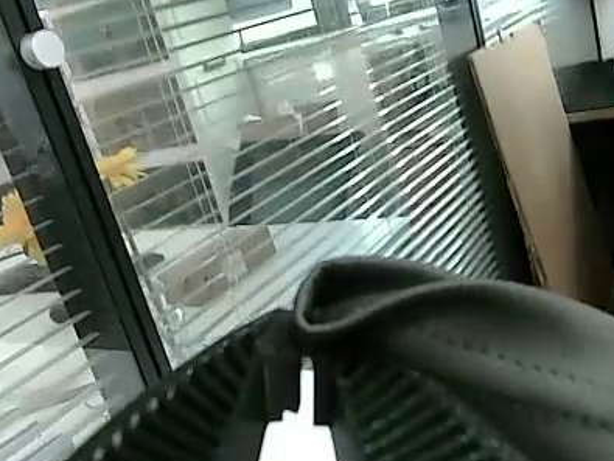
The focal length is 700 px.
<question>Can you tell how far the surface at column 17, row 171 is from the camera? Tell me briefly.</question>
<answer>75.5 cm, roughly.</answer>
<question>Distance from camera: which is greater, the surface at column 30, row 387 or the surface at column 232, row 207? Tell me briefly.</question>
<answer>My answer is the surface at column 232, row 207.</answer>
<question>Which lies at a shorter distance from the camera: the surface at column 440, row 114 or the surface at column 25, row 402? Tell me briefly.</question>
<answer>Should be the surface at column 25, row 402.</answer>
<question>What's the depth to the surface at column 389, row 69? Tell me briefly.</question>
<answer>Its depth is about 139.5 cm.</answer>
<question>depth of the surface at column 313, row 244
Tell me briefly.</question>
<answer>Close to 119.6 cm.</answer>
